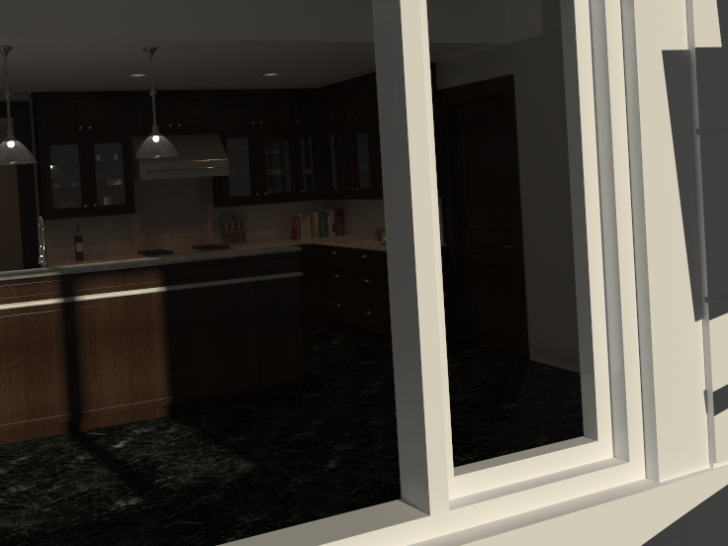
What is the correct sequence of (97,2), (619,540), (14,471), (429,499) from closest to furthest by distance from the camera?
(429,499) → (619,540) → (14,471) → (97,2)

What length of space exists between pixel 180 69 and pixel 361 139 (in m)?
2.20

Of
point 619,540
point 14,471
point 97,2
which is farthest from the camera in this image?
point 97,2

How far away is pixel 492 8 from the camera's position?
6953 millimetres

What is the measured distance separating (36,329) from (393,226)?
386 centimetres

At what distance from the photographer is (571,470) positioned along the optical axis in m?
2.77

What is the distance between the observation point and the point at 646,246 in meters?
2.73

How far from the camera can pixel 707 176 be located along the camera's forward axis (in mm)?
2813

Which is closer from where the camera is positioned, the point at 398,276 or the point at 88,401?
the point at 398,276

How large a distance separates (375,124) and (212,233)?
89.6 inches

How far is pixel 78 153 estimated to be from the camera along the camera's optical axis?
8.51m

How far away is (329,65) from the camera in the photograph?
7.73 meters

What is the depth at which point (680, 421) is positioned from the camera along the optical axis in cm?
285

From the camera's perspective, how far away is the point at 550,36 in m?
6.59

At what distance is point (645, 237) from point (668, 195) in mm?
162

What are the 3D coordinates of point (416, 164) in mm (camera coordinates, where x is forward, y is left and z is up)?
(2373, -144, 296)

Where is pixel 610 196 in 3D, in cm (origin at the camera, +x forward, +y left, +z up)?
(274, -77, 24)

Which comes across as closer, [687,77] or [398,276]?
[398,276]

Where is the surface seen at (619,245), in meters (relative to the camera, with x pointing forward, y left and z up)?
(2.75, -0.79, 0.09)

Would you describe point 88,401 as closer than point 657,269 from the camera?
No

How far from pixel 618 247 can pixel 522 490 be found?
79 centimetres

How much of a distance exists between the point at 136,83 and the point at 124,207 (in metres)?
1.33

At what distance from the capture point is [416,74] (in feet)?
7.72
